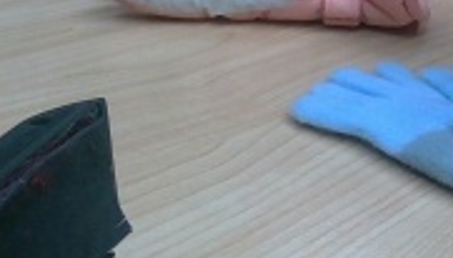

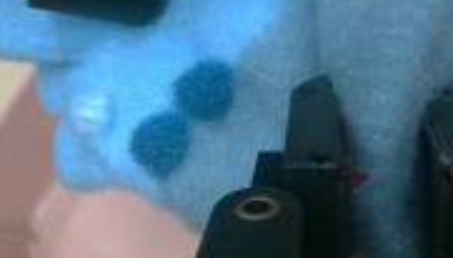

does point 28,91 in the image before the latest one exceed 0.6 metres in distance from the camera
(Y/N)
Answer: N
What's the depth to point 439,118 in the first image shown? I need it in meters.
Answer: 0.218 metres from the camera.
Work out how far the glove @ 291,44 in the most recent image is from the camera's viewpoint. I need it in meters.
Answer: That's 0.100 metres.
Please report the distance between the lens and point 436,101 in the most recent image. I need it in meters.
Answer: Depth: 0.089 metres.
